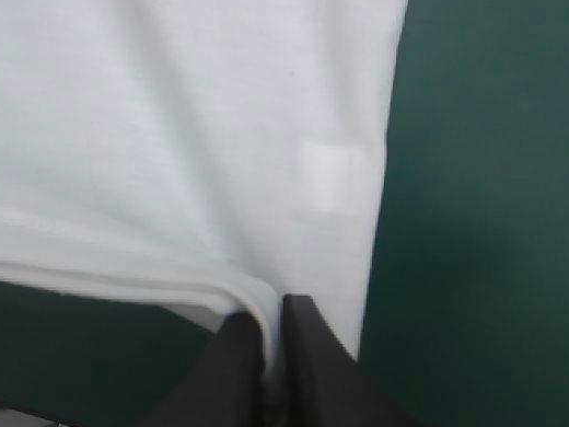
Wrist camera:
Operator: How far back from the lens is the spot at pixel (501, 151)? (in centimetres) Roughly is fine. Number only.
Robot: 17
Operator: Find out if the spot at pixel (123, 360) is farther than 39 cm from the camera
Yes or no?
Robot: No.
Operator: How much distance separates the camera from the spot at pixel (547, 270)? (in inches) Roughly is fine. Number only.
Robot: 7
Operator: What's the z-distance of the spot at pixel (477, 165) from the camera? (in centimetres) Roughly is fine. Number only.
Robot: 17
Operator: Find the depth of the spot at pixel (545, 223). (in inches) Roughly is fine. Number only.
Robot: 7
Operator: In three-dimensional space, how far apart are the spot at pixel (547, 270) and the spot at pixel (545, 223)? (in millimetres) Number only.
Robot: 14
